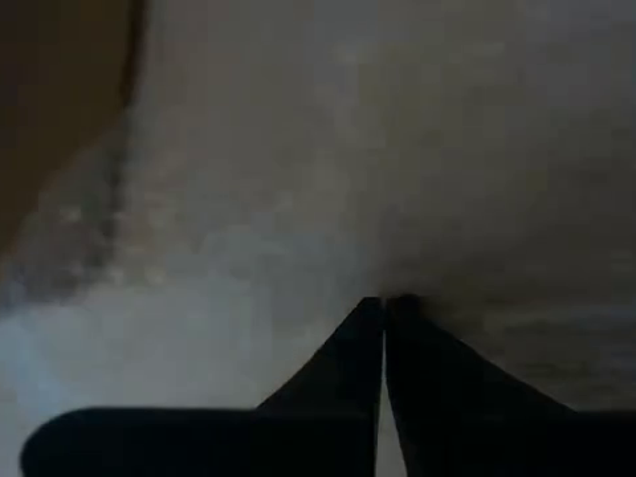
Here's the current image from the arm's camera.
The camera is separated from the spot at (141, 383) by 165 mm.
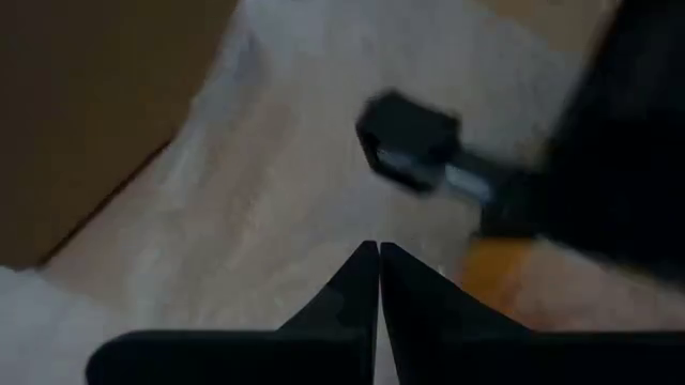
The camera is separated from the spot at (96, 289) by 223 mm.
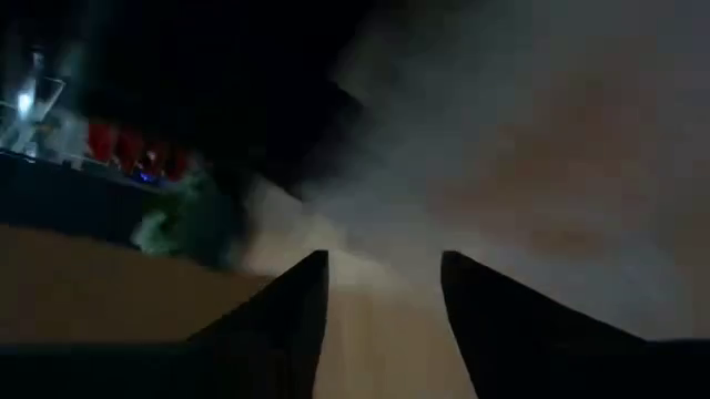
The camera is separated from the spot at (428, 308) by 232 mm.
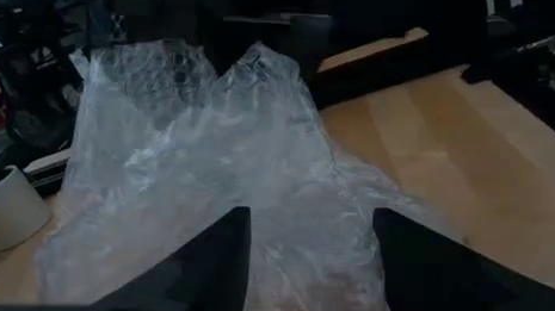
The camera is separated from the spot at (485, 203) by 259 mm.
